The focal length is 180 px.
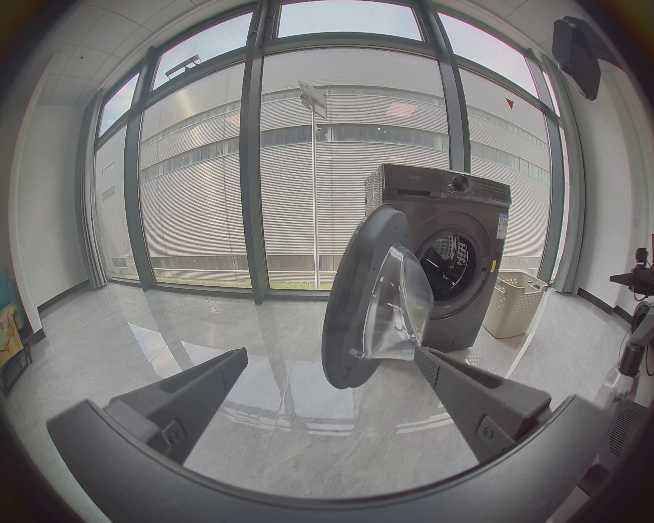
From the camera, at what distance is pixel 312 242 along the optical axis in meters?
1.284

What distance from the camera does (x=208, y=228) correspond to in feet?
4.231

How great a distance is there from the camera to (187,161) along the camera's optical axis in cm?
111.3

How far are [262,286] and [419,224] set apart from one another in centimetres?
113.8

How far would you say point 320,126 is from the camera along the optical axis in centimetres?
104.5

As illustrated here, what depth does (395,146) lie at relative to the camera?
105.2cm

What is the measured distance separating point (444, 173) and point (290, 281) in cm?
121.7

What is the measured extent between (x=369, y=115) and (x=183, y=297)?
2.129m

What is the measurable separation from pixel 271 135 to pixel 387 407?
1.672 m

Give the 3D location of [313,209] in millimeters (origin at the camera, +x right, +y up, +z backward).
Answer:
(-88, 357, -1215)

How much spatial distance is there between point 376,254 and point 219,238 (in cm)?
141.7

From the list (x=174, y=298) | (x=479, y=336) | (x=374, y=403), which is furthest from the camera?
(x=174, y=298)

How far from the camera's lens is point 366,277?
0.269 meters

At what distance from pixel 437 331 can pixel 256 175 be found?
1.412 m

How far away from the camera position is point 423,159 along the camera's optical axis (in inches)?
41.75

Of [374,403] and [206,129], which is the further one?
[206,129]

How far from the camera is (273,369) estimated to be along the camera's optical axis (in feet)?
2.362

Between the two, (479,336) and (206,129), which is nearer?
(479,336)

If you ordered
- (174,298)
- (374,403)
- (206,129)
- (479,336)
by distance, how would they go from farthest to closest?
(174,298)
(206,129)
(479,336)
(374,403)

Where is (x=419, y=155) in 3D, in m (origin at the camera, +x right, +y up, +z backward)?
(0.657, 0.745, -1.054)

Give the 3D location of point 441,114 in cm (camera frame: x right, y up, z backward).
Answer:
(86.5, 110.0, -93.8)

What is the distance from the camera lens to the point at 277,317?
1129 mm

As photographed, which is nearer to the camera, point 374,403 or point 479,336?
point 374,403
